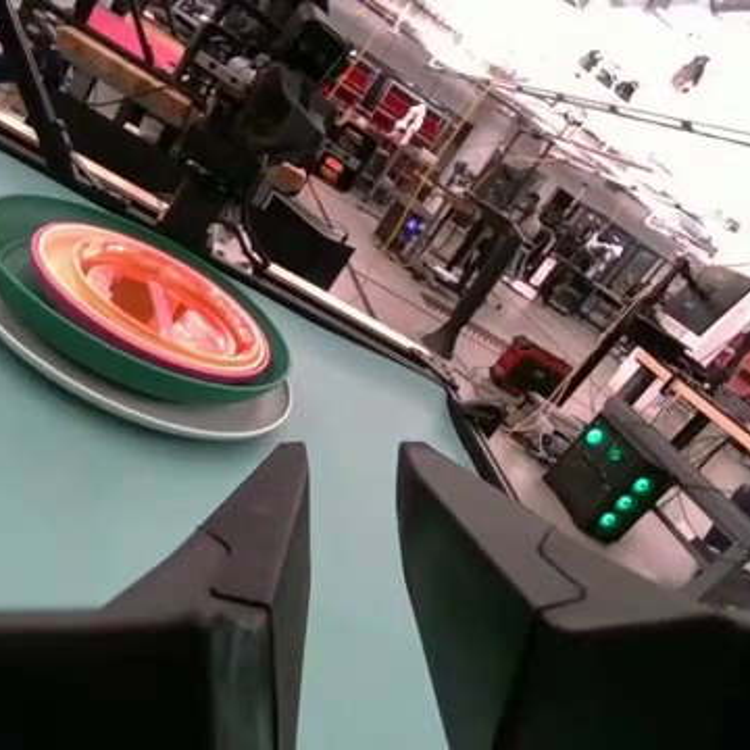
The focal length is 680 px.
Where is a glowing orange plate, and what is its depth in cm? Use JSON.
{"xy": [171, 298], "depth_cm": 55.2}
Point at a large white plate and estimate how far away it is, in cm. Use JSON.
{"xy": [240, 419], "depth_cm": 46.4}
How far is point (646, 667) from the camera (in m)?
0.047
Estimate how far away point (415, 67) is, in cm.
527.6
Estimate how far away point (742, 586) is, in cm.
313.8
